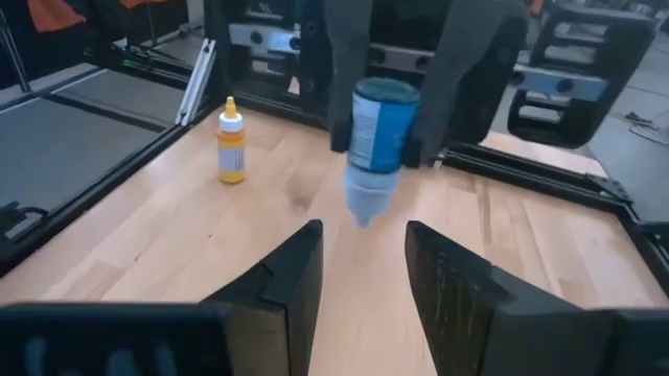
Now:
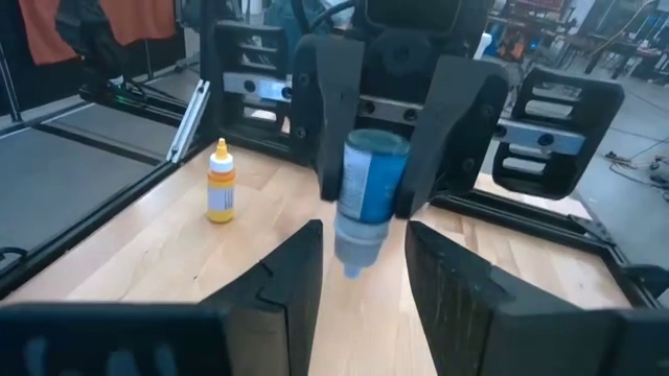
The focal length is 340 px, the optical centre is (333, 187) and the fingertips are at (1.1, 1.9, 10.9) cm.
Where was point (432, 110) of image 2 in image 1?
[444, 55]
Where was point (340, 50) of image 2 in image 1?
out of view
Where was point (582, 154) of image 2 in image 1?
[603, 99]
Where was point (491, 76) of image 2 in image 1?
[509, 17]
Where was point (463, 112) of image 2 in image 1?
[477, 56]
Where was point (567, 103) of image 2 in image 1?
[589, 45]
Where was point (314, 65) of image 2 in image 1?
[322, 12]
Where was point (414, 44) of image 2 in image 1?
out of view
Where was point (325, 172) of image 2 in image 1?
[335, 123]
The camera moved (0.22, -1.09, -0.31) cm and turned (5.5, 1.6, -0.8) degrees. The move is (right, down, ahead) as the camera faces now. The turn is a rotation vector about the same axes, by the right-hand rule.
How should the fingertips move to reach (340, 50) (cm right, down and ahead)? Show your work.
Match in image 1: out of view, so can't triangulate
Estimated depth ≈ 15.3 cm
Right of the camera = (x - centre x) × depth / focal length = (340 - 333) × 15.3 / 340 = 0.3 cm
Down from the camera = (y - centre y) × depth / focal length = (50 - 187) × 15.3 / 340 = -6.2 cm
From the fingertips = (right, down, depth) - fingertips = (0.3, -6.2, 15.3) - (1.1, 1.9, 10.9) = (-0.8, -8.1, 4.4) cm
If I closed now, would that point be between the fingertips? no
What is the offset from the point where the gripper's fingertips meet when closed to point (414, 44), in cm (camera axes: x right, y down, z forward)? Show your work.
Match in image 1: out of view, so can't triangulate
Estimated depth ≈ 17.1 cm
Right of the camera = (x - centre x) × depth / focal length = (414 - 333) × 17.1 / 340 = 4.1 cm
Down from the camera = (y - centre y) × depth / focal length = (44 - 187) × 17.1 / 340 = -7.2 cm
From the fingertips = (right, down, depth) - fingertips = (4.1, -7.2, 17.1) - (1.1, 1.9, 10.9) = (3.0, -9.1, 6.2) cm
If I closed now, would that point be between the fingertips? no
